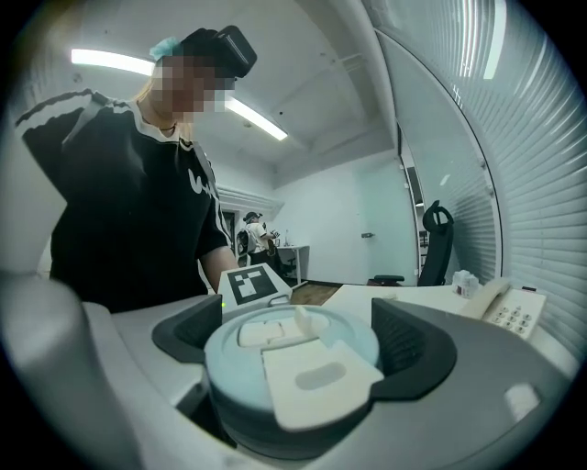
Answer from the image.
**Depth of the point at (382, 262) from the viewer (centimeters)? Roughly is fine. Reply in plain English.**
The point at (382, 262) appears at a camera distance of 208 centimeters.

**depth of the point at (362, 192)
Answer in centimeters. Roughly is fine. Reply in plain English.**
The estimated depth of the point at (362, 192) from the camera is 228 centimeters.

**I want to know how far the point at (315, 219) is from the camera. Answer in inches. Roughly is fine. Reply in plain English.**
From where the picture was taken, the point at (315, 219) is about 116 inches away.

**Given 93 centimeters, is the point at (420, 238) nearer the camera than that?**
No.

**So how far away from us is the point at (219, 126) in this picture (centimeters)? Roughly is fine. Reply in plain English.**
The camera sees the point at (219, 126) at a depth of 213 centimeters.

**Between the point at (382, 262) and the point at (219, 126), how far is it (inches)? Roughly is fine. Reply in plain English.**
As the crow flies, the point at (219, 126) to the point at (382, 262) is 155 inches.

